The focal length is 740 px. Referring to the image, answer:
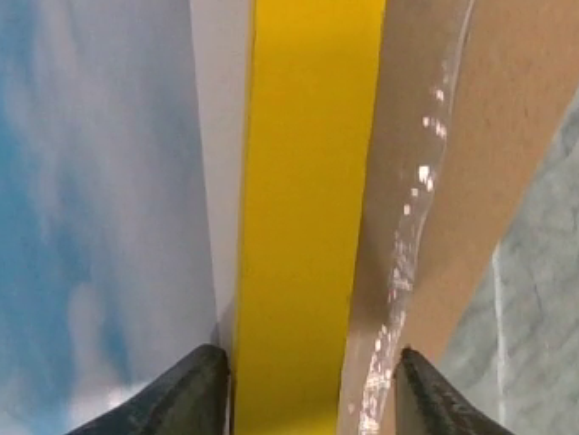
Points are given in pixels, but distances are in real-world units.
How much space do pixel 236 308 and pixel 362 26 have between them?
2.01 inches

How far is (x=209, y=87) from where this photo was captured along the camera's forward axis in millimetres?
134

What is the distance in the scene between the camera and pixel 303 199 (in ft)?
0.396

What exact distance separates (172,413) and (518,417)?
11.3 cm

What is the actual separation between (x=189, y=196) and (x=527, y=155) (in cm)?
7.1

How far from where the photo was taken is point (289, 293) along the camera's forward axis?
0.126 m

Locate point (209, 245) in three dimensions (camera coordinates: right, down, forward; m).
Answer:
(-0.015, 0.006, 0.145)

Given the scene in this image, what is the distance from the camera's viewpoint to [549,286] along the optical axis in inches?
6.75

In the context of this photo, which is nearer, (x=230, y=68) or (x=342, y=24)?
(x=342, y=24)

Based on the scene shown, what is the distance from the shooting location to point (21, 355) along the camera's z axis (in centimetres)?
14.4

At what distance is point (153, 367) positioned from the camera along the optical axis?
15.1 centimetres

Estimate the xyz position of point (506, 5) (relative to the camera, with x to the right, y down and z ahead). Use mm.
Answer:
(42, -41, 142)

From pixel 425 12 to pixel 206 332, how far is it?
0.076 m

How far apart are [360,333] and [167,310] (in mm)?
42

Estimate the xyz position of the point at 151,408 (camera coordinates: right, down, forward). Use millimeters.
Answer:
(-20, 28, 106)

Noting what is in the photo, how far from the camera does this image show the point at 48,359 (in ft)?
0.477

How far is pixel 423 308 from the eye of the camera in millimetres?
162

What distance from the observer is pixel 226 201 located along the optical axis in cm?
14.2

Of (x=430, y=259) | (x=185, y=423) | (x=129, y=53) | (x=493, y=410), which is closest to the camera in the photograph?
(x=185, y=423)

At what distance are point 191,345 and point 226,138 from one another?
44 millimetres

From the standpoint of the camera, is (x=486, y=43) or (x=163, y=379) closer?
(x=163, y=379)

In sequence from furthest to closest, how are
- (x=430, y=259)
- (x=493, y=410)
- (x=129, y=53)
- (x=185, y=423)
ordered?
(x=493, y=410) > (x=430, y=259) > (x=129, y=53) > (x=185, y=423)

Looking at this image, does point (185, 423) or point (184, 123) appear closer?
point (185, 423)
